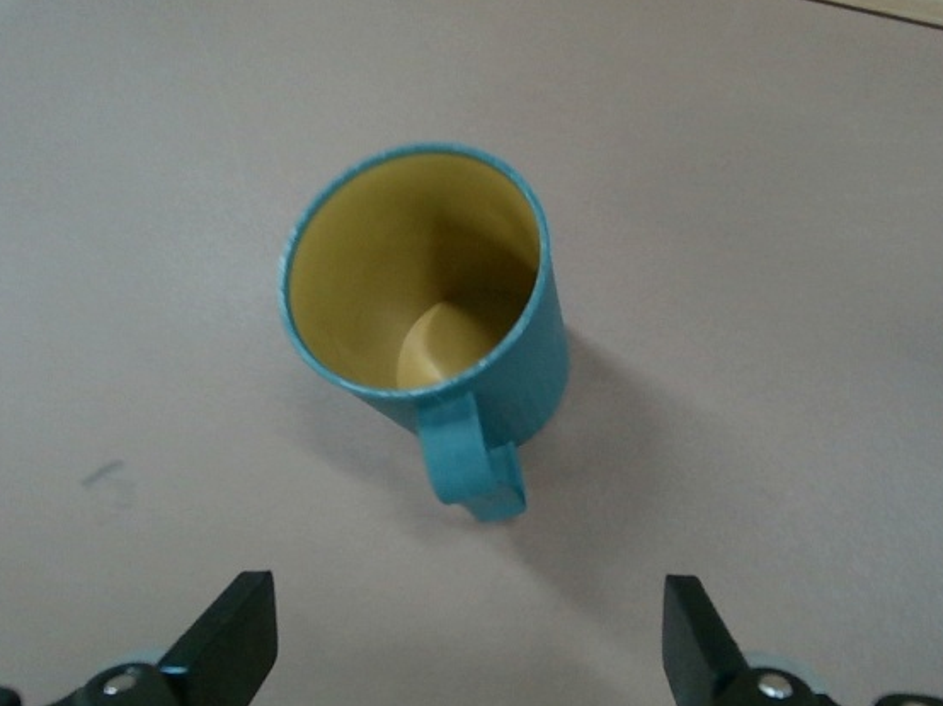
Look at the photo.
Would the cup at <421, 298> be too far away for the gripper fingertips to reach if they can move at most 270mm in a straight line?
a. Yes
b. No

b

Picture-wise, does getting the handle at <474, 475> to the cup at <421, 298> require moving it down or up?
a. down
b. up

b

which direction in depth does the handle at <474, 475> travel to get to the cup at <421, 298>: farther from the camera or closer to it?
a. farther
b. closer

a

